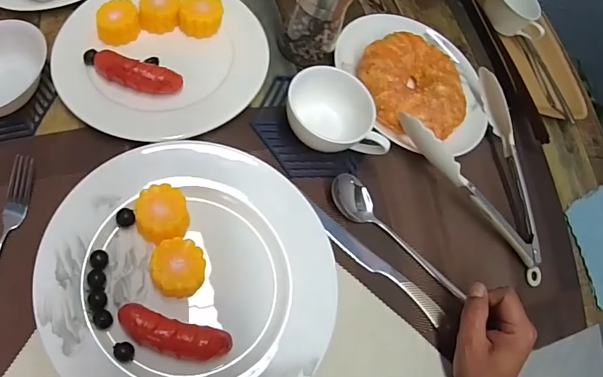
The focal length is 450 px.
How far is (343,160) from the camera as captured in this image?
0.451 m

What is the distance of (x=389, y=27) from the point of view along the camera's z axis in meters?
0.536

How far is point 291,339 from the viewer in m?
0.359

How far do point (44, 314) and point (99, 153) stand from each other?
15.4 centimetres

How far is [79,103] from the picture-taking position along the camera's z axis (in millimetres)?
392

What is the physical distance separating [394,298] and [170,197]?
226 millimetres

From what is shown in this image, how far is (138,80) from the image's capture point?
39.9cm

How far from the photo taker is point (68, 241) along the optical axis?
0.340m

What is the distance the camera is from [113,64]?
400 millimetres

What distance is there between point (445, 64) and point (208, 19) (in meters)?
0.268

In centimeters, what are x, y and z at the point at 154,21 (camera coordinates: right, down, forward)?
(-14.6, -18.0, 43.3)

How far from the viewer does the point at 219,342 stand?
1.083 feet

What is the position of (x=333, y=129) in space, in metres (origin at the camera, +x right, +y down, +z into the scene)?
(0.033, -0.060, 0.451)

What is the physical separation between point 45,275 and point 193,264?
0.422ft

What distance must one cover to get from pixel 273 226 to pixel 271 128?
0.109 meters

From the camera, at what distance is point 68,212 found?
34.8 cm

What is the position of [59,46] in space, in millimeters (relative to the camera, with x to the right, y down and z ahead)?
(-244, -157, 406)
